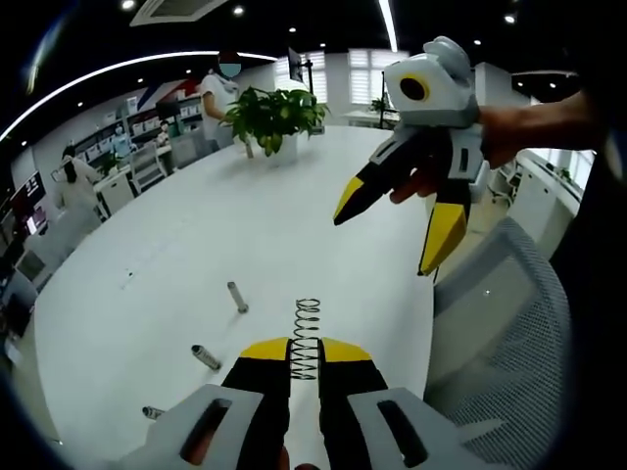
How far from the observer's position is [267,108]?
21.56 inches

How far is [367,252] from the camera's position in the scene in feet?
1.19

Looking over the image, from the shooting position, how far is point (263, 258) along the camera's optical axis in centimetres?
36.5

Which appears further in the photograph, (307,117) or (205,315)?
(307,117)

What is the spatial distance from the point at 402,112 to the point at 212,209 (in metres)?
0.53

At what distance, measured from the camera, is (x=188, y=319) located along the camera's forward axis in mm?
267

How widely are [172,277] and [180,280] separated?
0.03 meters

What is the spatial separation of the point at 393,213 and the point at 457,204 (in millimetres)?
369

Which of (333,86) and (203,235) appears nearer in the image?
(203,235)

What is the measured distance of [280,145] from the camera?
683 mm

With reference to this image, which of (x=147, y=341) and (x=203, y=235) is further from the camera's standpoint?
(x=203, y=235)

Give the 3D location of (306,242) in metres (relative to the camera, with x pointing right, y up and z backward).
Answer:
(-0.004, 0.004, -0.393)

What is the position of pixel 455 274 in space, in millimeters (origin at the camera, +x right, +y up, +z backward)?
(224, -46, -256)

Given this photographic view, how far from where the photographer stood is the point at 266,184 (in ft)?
2.06

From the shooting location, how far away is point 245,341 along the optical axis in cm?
24.4

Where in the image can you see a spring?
[307, 322]

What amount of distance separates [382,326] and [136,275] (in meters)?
0.49

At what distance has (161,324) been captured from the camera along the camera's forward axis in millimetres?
257
